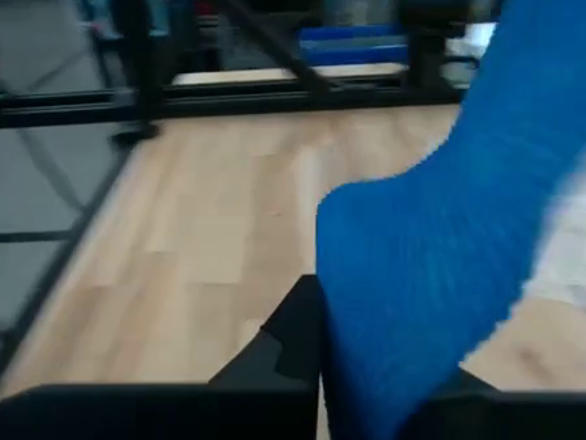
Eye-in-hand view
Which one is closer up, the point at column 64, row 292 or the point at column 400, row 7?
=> The point at column 64, row 292.
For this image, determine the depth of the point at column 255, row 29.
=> 49.3 centimetres.
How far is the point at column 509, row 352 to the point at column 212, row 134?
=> 38.7 centimetres.
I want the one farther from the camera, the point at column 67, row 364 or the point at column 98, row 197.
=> The point at column 98, row 197.
